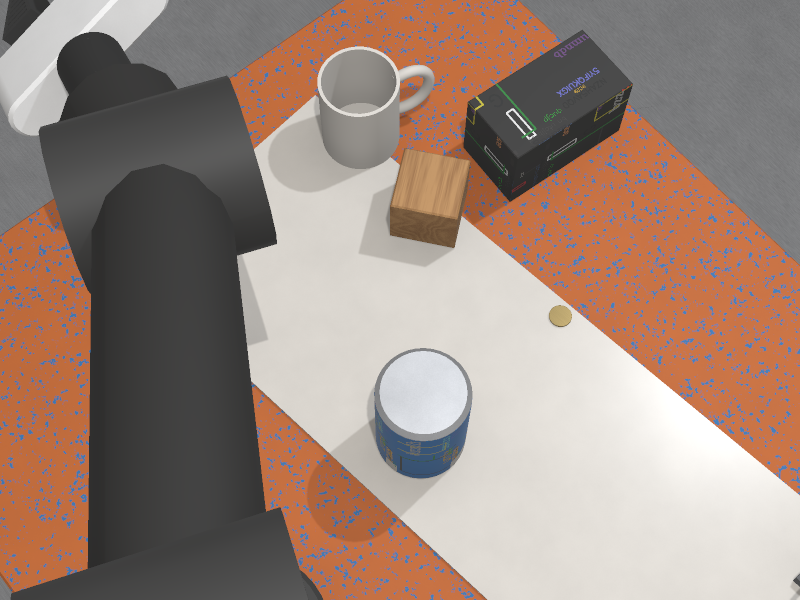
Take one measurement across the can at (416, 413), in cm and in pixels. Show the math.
Physical size ≈ 7.0 cm
Edges: (375, 413), (469, 413)
Size in the image = 469 - 375 = 94 px
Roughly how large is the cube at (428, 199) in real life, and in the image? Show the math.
Physical size ≈ 7.6 cm
Edges: (420, 240), (437, 154)
Size in the image = sqrt((437 - 420)^2 + (240 - 154)^2) = 88 px
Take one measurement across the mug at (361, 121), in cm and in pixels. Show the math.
Physical size ≈ 10.8 cm
Edges: (347, 166), (384, 54)
Size in the image = sqrt((384 - 347)^2 + (166 - 54)^2) = 118 px
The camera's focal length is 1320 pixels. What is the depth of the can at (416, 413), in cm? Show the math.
Depth = focal length * physical size / size in the image = 1320 * 7.0 / 94 = 98.3 cm
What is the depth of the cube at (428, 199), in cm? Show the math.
Depth = focal length * physical size / size in the image = 1320 * 7.6 / 88 = 114.0 cm
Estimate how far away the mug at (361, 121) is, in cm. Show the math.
Depth = focal length * physical size / size in the image = 1320 * 10.8 / 118 = 120.8 cm
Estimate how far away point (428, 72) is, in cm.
114.9
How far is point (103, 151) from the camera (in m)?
0.678
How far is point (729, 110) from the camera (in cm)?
204.4
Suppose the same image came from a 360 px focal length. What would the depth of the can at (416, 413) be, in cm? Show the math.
Depth = focal length * physical size / size in the image = 360 * 7.0 / 94 = 26.8 cm
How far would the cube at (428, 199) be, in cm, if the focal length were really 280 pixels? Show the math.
Depth = focal length * physical size / size in the image = 280 * 7.6 / 88 = 24.2 cm
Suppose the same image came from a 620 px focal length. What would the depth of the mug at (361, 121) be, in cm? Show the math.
Depth = focal length * physical size / size in the image = 620 * 10.8 / 118 = 56.7 cm
